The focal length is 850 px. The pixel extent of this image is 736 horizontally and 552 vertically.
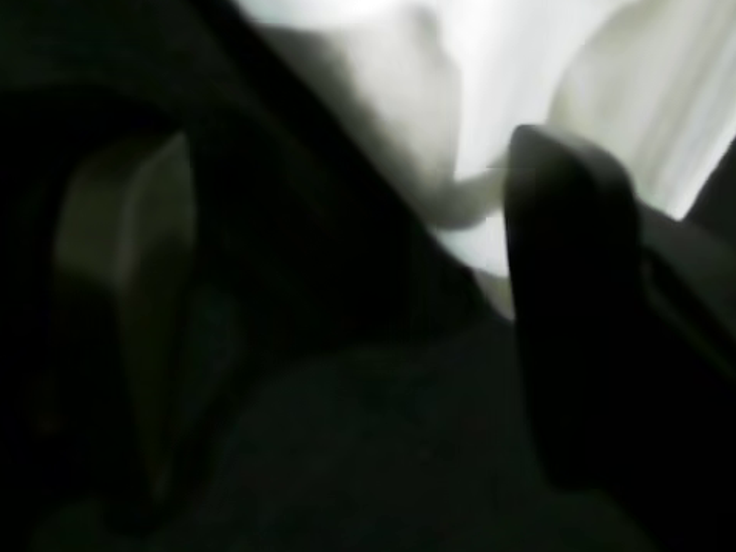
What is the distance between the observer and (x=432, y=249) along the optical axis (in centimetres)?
17.2

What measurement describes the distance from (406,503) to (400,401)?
3.5 cm

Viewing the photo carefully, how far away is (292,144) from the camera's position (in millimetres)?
121

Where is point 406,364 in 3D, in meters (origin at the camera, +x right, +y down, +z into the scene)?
(0.008, 0.019, 0.186)

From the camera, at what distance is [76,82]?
98 mm

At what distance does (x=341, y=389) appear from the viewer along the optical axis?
174mm

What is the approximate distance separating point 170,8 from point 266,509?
0.361 feet

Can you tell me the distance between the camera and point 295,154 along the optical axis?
0.12 meters

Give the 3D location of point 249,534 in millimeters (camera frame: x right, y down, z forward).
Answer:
(-24, 51, 175)

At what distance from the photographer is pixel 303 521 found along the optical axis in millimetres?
186

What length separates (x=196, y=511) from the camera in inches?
6.31

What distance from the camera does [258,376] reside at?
0.15m

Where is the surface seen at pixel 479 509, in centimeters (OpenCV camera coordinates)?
(2.9, 6.2, 23.8)

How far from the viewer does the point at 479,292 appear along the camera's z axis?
0.19 meters
